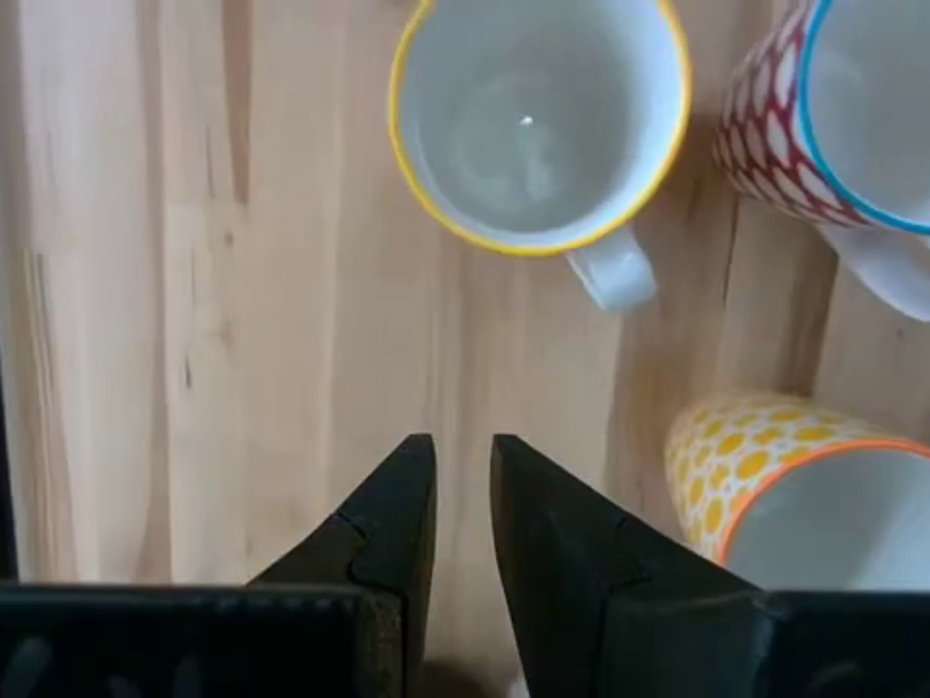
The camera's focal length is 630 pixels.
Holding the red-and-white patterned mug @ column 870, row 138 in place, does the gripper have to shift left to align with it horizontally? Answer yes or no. no
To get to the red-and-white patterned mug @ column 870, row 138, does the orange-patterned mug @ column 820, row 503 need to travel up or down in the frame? up
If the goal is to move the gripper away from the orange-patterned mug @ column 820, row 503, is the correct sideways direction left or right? left
